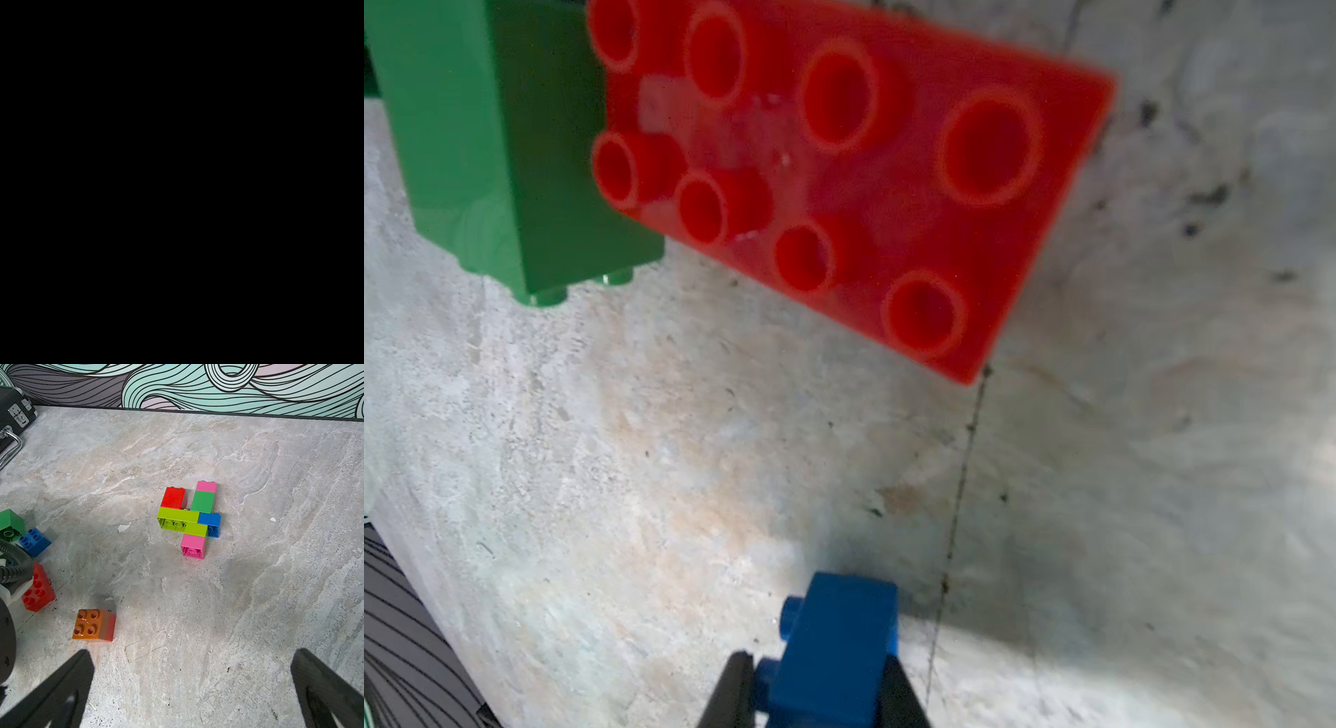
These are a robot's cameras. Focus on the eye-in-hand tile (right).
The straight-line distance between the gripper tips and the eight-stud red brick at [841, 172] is 86 millimeters.
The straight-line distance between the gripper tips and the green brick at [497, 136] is 100 millimeters.
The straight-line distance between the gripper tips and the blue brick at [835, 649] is 11 millimeters.
